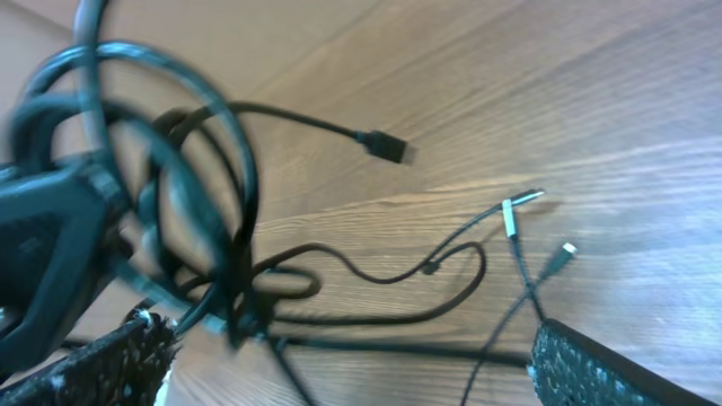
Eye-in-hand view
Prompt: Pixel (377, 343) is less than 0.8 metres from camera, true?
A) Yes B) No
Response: A) Yes

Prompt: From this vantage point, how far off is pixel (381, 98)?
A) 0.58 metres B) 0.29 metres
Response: A) 0.58 metres

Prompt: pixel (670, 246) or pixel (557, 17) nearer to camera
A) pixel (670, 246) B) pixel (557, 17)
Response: A) pixel (670, 246)

